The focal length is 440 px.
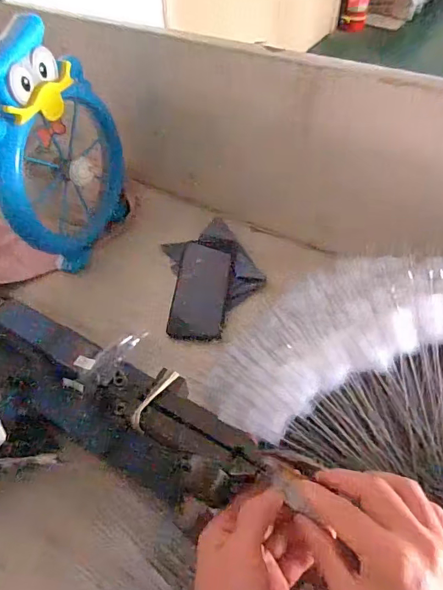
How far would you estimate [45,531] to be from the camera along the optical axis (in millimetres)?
476

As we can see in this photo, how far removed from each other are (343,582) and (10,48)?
585 millimetres

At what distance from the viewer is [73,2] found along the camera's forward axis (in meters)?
1.255

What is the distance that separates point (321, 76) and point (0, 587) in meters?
0.648

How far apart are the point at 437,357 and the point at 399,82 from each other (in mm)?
281

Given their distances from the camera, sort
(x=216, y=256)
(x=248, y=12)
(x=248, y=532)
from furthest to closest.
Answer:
(x=248, y=12) → (x=216, y=256) → (x=248, y=532)

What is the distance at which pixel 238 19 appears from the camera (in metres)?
1.970

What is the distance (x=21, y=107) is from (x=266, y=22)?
1.973m

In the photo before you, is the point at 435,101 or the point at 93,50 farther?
the point at 93,50

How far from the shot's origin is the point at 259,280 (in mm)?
615

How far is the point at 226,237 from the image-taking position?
2.233 feet

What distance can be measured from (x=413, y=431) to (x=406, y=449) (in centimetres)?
1.9

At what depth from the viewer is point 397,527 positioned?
0.263 metres

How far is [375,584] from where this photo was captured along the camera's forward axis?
257mm

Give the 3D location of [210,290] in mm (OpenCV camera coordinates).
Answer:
(-16, -6, 622)

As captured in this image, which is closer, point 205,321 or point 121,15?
point 205,321

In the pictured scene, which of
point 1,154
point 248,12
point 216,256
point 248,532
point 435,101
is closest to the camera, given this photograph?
point 248,532

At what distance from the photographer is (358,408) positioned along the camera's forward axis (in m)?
0.430

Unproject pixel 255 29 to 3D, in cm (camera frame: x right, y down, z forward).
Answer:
(15.8, -125.5, 207.2)

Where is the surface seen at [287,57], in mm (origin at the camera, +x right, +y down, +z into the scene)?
(75, -271, 503)

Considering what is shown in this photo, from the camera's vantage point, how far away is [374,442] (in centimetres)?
43.6

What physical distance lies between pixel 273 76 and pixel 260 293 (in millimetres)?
271

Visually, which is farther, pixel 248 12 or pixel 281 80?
pixel 248 12
